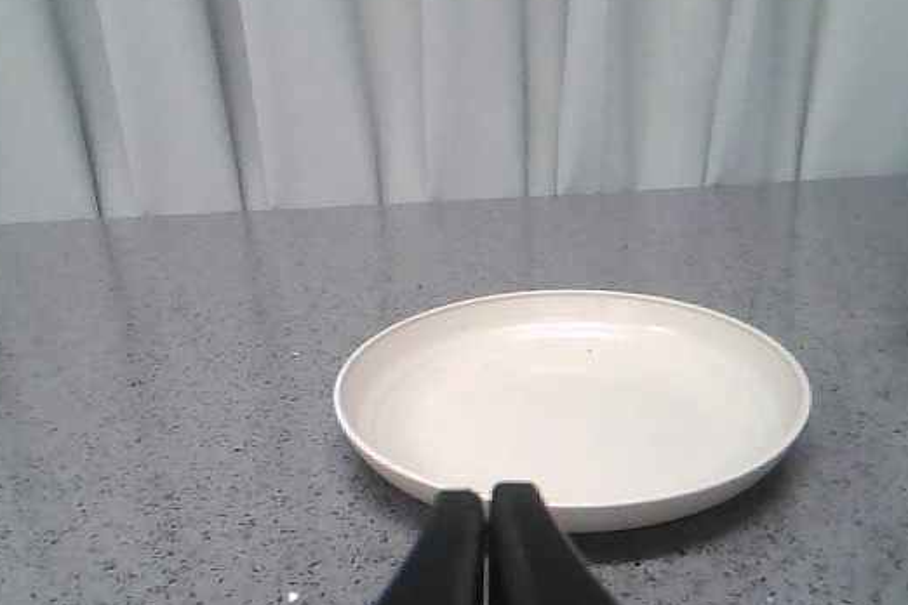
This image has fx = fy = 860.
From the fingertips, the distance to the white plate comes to two hundred seventy-eight millimetres.
